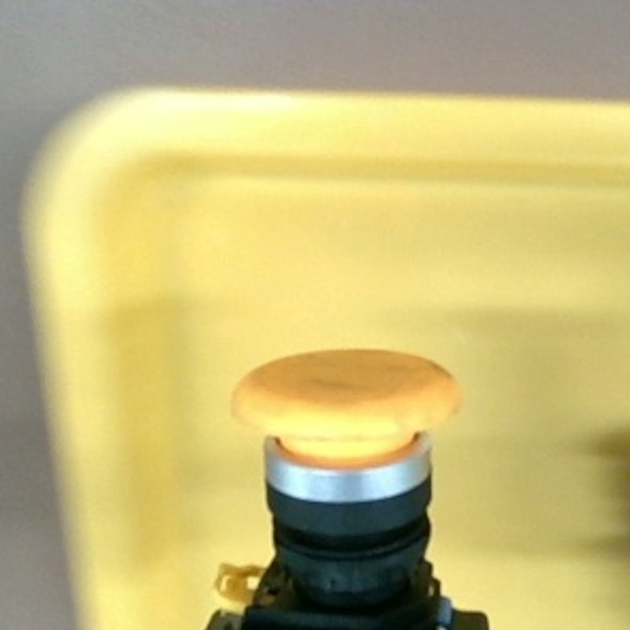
Question: How much length does the yellow-capped button at (340, 408) have?
Answer: approximately 0.038 m

Question: From where this photo was taken, how far away is the yellow-capped button at (340, 408)?
Answer: approximately 0.137 m

